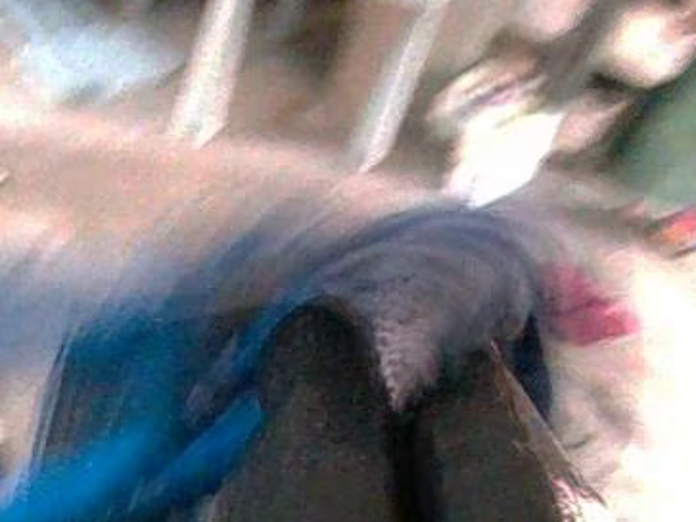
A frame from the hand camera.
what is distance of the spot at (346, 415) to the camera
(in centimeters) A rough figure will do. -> It's 7 centimeters away.
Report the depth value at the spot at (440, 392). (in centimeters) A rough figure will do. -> It's roughly 7 centimeters from the lens.
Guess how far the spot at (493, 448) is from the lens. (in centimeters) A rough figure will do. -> Looks like 7 centimeters.
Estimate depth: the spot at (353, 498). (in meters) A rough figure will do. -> Depth: 0.06 meters.
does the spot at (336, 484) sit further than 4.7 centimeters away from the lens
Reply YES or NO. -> YES
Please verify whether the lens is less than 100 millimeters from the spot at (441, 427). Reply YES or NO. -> YES
